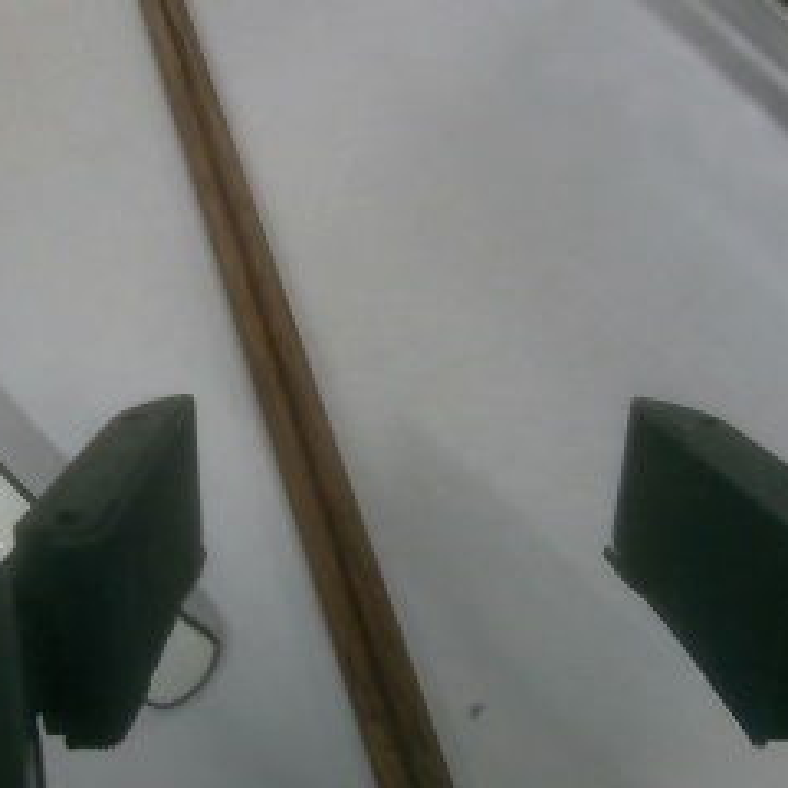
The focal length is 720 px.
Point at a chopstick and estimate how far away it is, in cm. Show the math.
Location: (389, 717)
Edges: (261, 403), (313, 386)
Size in the image = sqrt((313 - 261)^2 + (403 - 386)^2) = 55 px
True size: about 1.1 cm
Depth = focal length * true size / size in the image = 720 * 1.1 / 55 = 14.4 cm
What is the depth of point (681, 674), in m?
0.141
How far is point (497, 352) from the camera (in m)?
0.149
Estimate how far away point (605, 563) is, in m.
0.144
